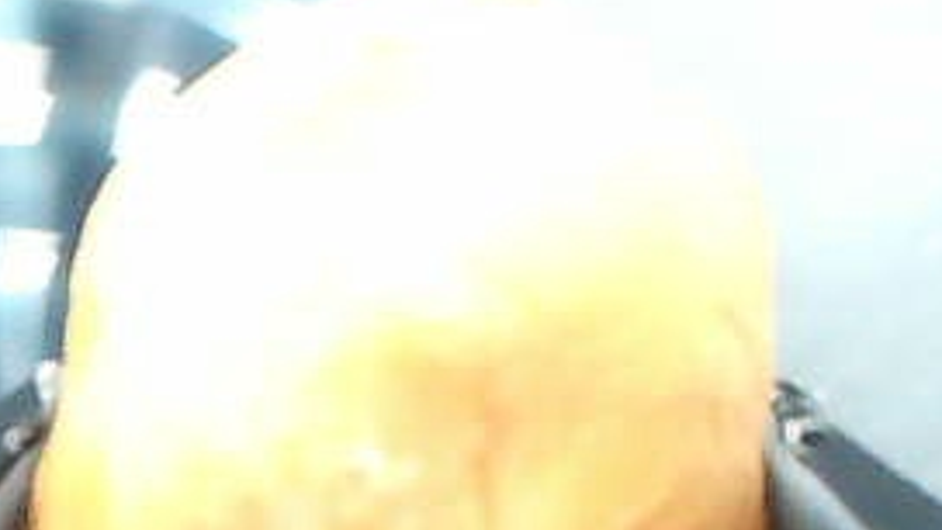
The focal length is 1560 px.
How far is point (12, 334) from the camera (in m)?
0.327
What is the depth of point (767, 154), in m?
0.403
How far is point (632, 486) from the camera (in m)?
0.100
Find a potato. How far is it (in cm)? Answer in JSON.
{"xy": [393, 469], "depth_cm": 9.2}
